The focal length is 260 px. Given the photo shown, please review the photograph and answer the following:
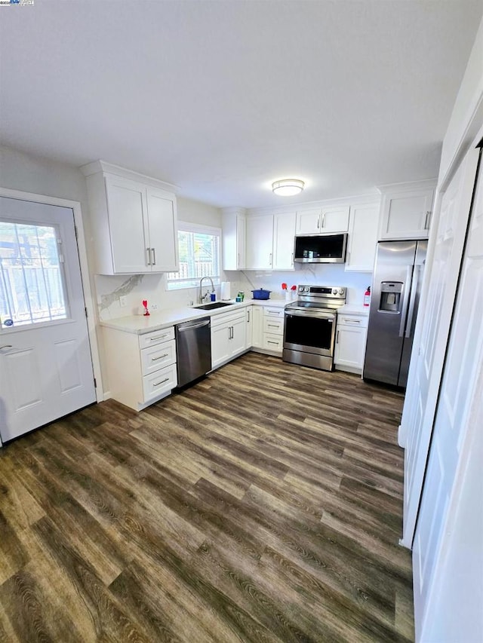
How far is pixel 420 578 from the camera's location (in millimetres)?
1144

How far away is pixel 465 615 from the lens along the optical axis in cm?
61

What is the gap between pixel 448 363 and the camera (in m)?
1.15

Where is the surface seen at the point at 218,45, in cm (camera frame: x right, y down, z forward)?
(-10, -122, 114)

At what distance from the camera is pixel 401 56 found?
1186mm

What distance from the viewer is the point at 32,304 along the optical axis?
235 cm

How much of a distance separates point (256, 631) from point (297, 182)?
3.44m

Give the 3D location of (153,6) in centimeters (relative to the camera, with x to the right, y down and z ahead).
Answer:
(-33, -118, 96)

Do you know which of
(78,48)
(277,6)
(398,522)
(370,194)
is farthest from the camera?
(370,194)

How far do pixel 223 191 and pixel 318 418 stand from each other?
9.73 feet

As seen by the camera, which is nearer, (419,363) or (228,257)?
(419,363)

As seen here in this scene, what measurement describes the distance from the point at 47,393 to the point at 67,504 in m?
1.21

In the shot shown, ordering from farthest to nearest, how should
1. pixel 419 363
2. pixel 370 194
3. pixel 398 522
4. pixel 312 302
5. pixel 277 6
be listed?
pixel 312 302 > pixel 370 194 > pixel 419 363 > pixel 398 522 > pixel 277 6

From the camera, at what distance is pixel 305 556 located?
1.43m

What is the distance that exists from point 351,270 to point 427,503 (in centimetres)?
309

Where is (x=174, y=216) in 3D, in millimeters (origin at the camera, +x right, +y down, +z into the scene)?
(-837, -1314, 3238)

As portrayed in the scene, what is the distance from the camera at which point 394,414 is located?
2.76m

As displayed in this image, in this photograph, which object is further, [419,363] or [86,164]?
[86,164]

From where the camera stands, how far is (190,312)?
3.46 meters

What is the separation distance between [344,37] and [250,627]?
8.51 feet

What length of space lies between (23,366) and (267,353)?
3.29 m

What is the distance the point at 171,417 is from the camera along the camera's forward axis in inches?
106

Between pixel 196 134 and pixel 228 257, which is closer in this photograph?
pixel 196 134
